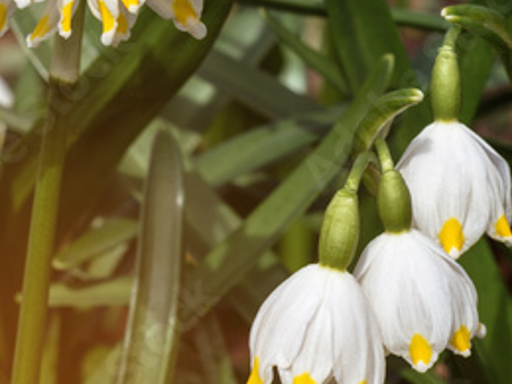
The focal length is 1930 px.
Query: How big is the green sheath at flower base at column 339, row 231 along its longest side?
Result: Around 1.1 centimeters, longest side.
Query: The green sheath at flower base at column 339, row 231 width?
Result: roughly 0.5 centimeters
